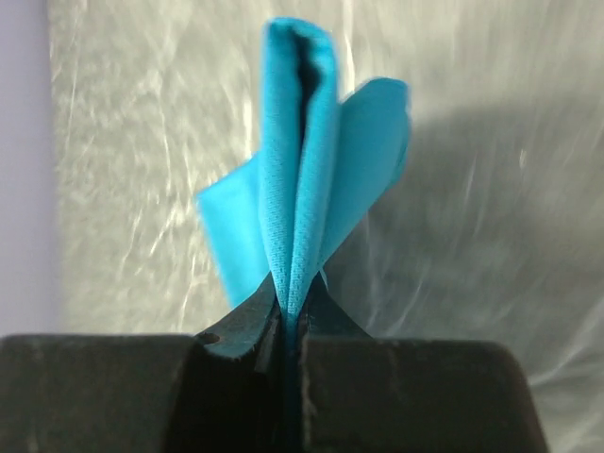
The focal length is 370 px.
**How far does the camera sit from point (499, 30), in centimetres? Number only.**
18.5

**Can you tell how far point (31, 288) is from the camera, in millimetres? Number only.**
647

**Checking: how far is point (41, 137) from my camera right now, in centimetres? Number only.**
61.4

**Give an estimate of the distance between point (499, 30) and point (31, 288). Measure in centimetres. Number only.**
77.5

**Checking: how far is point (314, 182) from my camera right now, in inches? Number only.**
3.8

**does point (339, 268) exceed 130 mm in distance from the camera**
Yep

